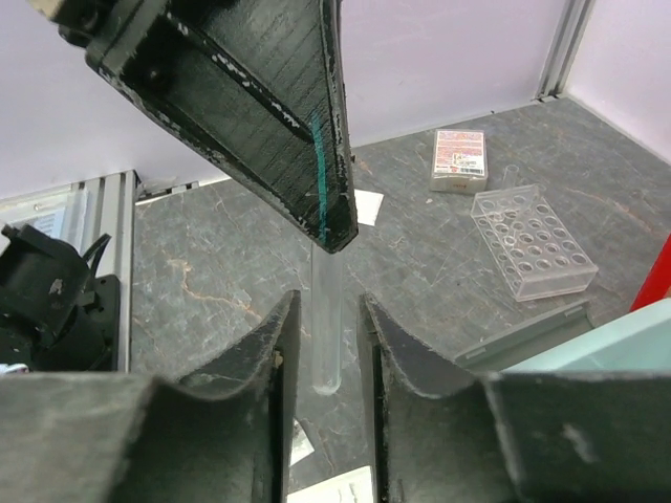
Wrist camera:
Q: Tell me the distance between pixel x=499, y=117 and pixel x=259, y=332. (Unit: centimetres)
A: 65.3
Q: How far away does pixel x=108, y=202 sit from the point where this was shot (centimetres)?
A: 57.2
Q: I wonder if pixel x=499, y=117 is further away from the camera than pixel x=259, y=332.
A: yes
Q: Looking at this photo, what's the depth of pixel x=66, y=209 (centimetres)?
A: 56.9
Q: So how far away from us is pixel x=291, y=340 in this picture (centimetres)?
A: 11.5
Q: Range to pixel x=282, y=103 (centimetres)?
A: 11.6
Q: What is the depth value of pixel x=645, y=16 (centimetres)?
A: 55.4
